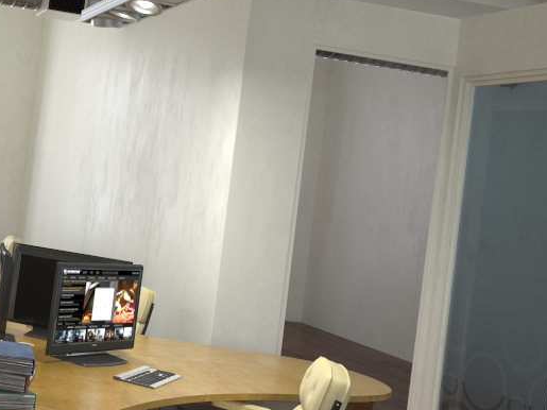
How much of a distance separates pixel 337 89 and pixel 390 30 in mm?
7546

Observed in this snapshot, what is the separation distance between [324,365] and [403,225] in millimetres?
8791

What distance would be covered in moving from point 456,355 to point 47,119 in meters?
6.75

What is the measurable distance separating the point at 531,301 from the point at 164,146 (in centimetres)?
316

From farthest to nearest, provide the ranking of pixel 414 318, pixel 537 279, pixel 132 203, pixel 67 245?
pixel 414 318 → pixel 67 245 → pixel 132 203 → pixel 537 279

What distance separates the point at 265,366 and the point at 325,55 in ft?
17.9

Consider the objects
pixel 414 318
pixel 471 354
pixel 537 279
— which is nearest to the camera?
pixel 537 279

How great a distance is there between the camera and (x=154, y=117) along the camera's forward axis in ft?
29.3

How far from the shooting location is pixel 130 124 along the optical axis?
31.2ft

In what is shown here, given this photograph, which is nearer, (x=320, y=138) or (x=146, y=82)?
(x=146, y=82)

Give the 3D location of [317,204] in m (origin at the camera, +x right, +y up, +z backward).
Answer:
(0.64, 0.02, -15.59)

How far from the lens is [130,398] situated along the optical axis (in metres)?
4.61

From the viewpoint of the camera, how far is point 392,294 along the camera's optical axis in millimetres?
13681

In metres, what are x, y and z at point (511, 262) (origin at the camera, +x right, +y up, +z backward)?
(1.61, -0.39, -7.55)

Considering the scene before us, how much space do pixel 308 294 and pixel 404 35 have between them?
8075 mm

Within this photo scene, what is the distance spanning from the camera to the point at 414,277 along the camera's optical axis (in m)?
13.3

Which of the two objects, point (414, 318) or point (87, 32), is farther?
point (414, 318)

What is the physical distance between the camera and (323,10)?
7.62 metres

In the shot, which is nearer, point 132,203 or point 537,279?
point 537,279

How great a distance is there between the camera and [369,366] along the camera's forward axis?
39.9ft

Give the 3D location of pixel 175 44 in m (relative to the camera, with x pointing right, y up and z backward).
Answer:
(-0.85, 1.46, -8.65)

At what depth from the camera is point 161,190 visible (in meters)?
8.55

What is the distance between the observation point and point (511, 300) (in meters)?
7.51
